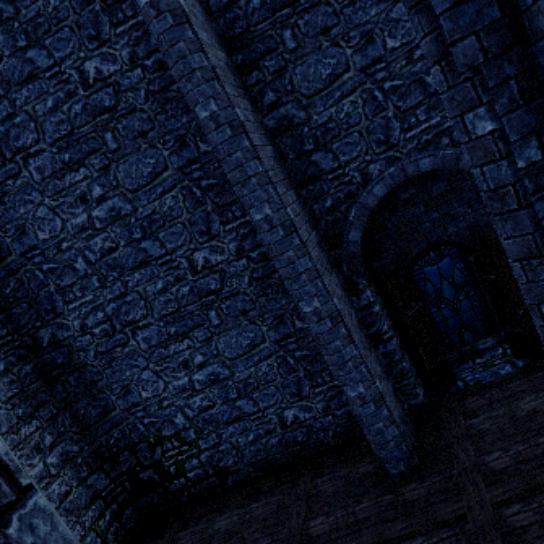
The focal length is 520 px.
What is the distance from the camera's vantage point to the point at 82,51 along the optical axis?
364 inches

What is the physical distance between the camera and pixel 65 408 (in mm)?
10665

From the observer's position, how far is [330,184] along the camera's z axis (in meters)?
8.88

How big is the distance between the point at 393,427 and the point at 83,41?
315 inches

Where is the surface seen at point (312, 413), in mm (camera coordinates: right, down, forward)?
(828, 2776, 9966)

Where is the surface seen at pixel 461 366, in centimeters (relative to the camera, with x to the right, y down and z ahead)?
(403, 200, 1042)

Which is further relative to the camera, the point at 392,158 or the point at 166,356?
the point at 166,356

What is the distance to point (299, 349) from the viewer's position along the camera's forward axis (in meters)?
9.71

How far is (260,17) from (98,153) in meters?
3.58

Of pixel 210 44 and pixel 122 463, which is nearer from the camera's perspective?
pixel 210 44

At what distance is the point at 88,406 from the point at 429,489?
6900mm

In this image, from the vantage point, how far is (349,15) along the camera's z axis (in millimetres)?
8231

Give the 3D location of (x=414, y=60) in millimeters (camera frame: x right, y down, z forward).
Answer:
(2286, -3301, 8175)

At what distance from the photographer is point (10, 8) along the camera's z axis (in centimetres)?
932

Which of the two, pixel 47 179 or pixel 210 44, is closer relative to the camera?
pixel 210 44

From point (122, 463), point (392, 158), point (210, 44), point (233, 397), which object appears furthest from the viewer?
point (122, 463)

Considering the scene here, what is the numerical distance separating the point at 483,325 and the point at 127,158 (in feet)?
27.9

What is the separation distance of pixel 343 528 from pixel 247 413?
10.7 feet

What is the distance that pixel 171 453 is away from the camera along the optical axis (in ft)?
35.5

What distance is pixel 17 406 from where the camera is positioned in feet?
32.5

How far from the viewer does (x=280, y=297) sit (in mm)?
9540

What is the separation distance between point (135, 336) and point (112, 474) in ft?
9.89

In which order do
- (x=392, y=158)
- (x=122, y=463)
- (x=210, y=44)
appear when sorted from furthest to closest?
1. (x=122, y=463)
2. (x=392, y=158)
3. (x=210, y=44)
